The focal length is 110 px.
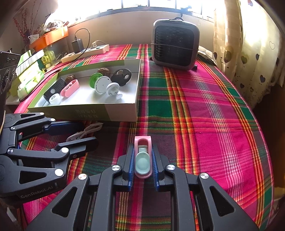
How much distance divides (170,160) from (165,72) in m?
0.204

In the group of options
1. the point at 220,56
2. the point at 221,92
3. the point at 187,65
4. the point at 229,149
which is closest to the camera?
the point at 229,149

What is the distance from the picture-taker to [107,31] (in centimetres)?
44.4

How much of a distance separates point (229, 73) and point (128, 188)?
0.478 meters

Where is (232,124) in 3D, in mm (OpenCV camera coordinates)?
(159, 10, 143)

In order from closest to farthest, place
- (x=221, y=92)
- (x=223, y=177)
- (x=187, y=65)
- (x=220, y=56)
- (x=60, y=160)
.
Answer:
1. (x=60, y=160)
2. (x=223, y=177)
3. (x=221, y=92)
4. (x=187, y=65)
5. (x=220, y=56)

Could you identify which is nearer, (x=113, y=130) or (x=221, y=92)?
(x=113, y=130)

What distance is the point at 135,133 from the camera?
0.142m

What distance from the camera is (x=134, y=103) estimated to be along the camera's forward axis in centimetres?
12.5

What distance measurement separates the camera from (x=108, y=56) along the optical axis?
34.2 cm

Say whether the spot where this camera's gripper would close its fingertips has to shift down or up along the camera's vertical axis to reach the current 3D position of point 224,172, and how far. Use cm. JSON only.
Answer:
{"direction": "down", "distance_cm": 3.2}

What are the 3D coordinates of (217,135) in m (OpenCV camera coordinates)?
(0.112, 0.025, 0.134)

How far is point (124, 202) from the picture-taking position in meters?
0.089

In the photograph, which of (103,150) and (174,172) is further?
(103,150)

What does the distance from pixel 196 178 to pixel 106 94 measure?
189 millimetres

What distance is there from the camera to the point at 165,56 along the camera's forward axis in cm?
23.2

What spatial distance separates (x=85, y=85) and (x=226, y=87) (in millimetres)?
350

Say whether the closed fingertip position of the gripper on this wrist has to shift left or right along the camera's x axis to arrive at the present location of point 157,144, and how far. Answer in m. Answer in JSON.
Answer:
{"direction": "right", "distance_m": 0.019}

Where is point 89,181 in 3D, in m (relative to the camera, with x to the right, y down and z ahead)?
(-0.038, 0.045, 0.064)

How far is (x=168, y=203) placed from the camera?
87 mm

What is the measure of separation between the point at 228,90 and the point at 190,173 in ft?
0.763

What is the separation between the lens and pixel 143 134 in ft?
0.463

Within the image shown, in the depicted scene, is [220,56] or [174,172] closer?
[174,172]

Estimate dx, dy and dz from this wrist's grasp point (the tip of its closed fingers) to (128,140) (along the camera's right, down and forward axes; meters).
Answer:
(-0.018, -0.009, 0.007)

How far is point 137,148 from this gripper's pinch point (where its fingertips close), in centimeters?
2.2

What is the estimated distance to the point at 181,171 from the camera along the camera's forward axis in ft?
0.240
